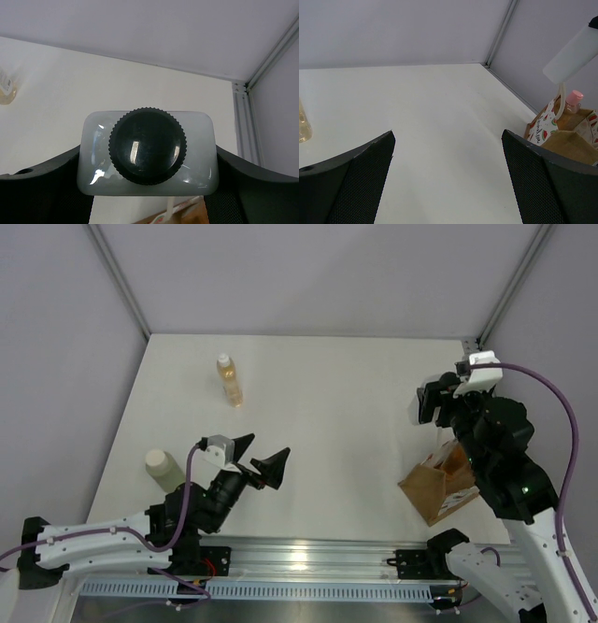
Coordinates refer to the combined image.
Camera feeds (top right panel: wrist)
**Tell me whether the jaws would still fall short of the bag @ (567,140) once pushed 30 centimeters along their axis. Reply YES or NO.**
NO

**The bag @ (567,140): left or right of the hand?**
right

